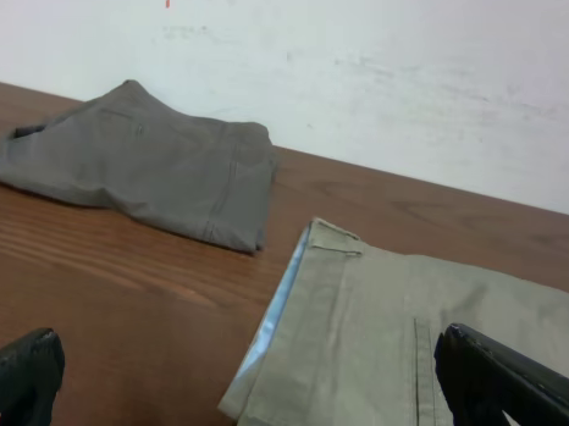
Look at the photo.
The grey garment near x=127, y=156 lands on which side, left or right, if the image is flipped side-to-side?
right
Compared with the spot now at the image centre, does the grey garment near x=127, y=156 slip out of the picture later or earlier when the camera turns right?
earlier
